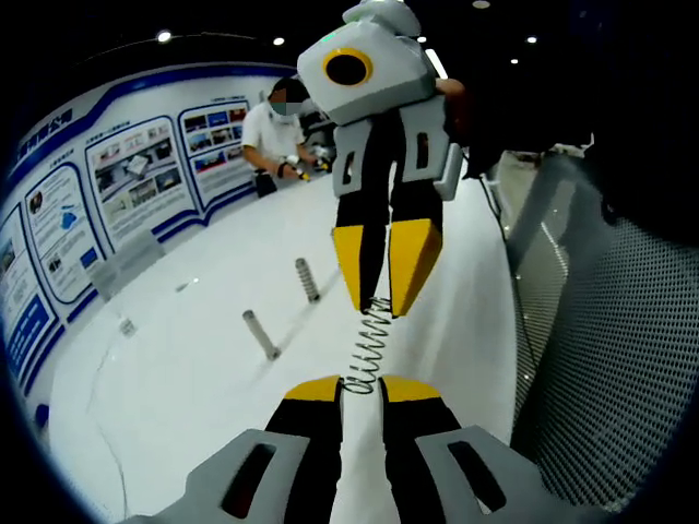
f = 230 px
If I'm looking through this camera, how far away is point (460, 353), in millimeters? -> 178
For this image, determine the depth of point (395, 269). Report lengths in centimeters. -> 10.8
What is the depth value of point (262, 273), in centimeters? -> 39.0
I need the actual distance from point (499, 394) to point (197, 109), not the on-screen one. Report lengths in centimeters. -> 282.8
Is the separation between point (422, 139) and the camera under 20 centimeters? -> Yes.
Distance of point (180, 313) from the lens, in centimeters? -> 32.9
